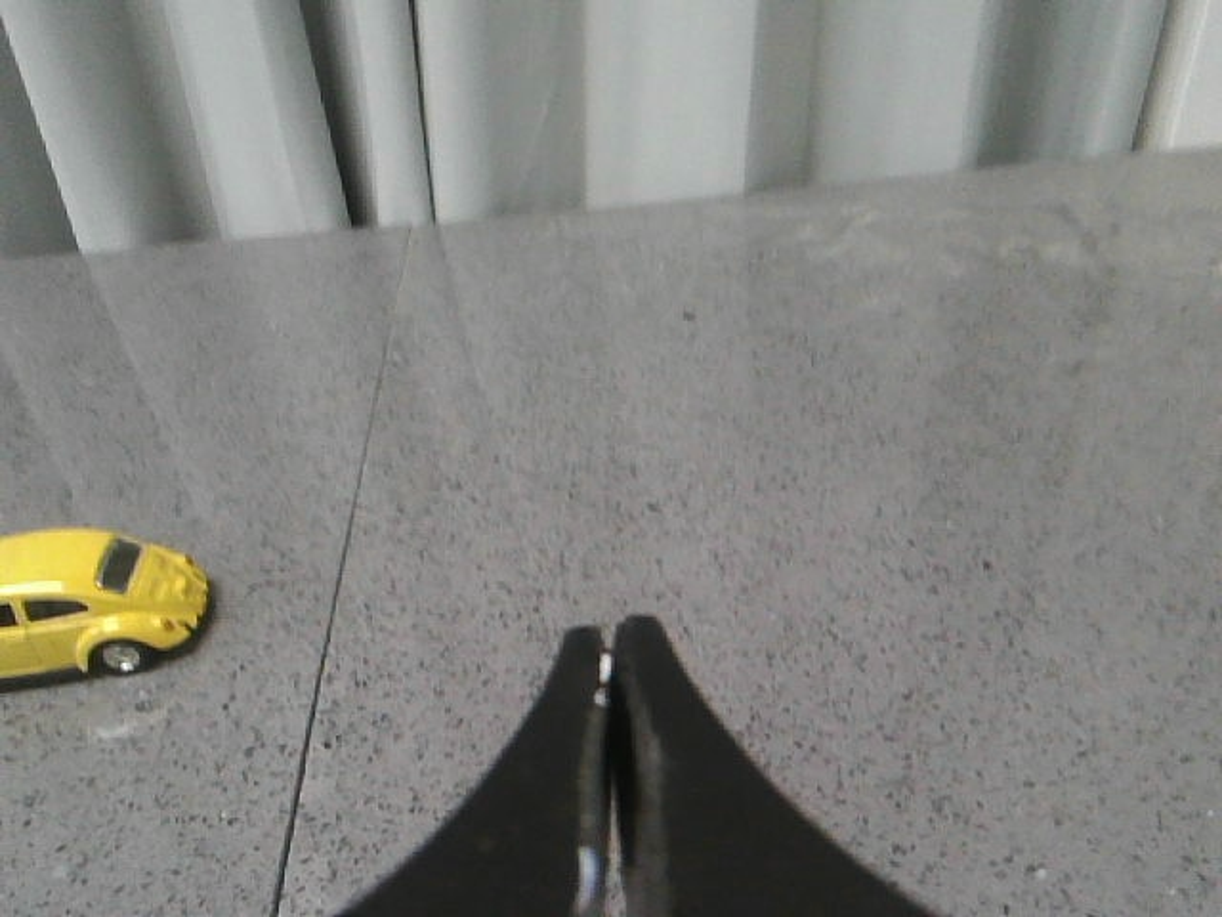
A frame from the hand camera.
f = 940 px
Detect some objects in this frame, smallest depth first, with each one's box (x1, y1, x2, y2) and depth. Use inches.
1. yellow toy car: [0, 529, 208, 678], 12.4 in
2. white curtain: [0, 0, 1222, 256], 25.2 in

